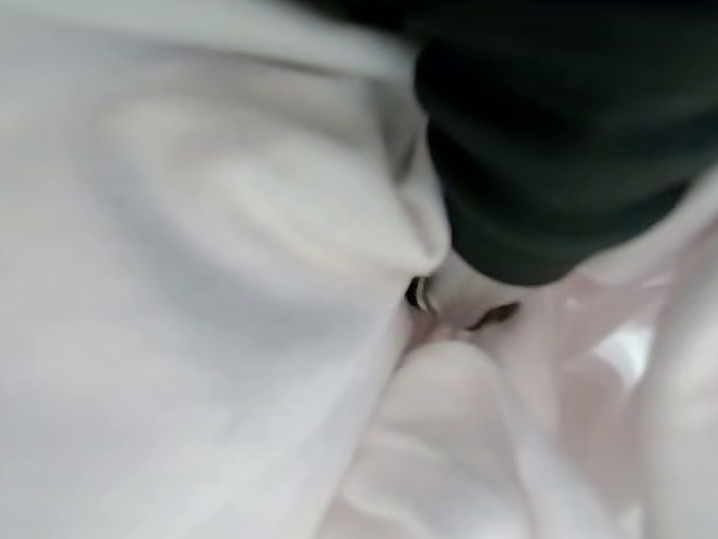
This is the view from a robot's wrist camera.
> depth from camera for pixel (37,375)
[metres]
0.078 m
> Estimate the camera's range to pixel (477,138). [metres]
0.067 m
> Tell me the distance from the viewpoint to pixel (143,525). [metres]
0.074 m
> How far from pixel (477,138) is pixel (35,333) (metres)?
0.089 m
> Is pixel (35,333) less than 0.2 m from the camera? Yes or no?
yes
> What is the distance between the camera and pixel (77,20) (metres)?
0.078 m
